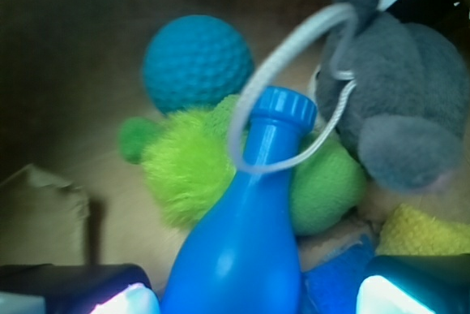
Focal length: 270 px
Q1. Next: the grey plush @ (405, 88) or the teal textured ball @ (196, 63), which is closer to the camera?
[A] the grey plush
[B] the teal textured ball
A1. A

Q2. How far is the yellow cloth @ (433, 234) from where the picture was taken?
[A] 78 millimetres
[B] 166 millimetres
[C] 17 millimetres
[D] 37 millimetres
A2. A

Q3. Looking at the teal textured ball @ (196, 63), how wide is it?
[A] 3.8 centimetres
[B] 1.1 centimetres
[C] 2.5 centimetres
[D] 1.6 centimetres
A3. A

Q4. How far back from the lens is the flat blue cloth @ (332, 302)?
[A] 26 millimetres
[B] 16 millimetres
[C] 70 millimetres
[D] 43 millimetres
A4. C

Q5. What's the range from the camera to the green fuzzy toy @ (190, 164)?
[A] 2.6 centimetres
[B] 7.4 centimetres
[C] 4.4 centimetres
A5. B

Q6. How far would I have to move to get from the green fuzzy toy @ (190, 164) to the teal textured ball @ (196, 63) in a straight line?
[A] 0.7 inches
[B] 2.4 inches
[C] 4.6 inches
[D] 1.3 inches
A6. D

